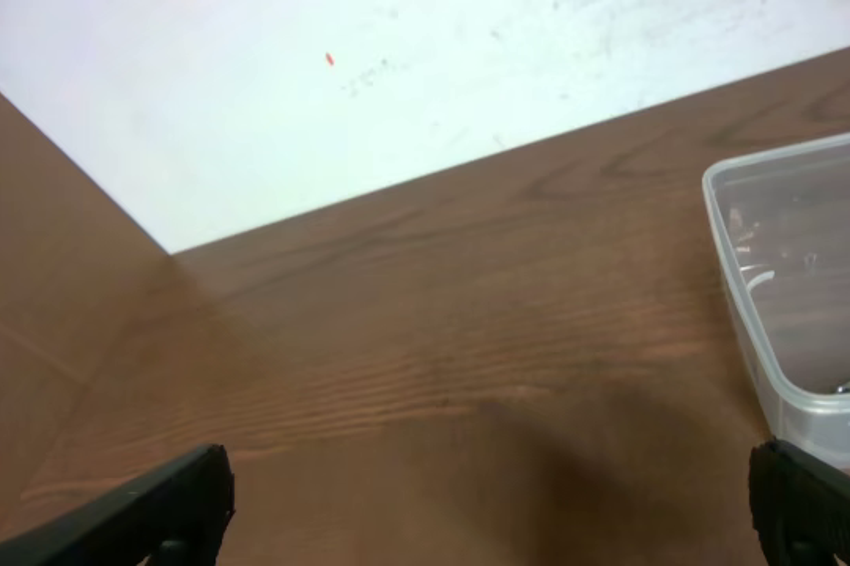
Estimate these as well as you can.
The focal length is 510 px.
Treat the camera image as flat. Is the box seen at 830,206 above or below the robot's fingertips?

above

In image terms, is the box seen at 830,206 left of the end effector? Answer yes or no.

no

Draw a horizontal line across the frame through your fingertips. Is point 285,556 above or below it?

below

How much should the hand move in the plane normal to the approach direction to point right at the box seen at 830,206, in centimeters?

23.5 right, then 3.8 down

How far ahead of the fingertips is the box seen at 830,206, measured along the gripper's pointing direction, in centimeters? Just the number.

28.2

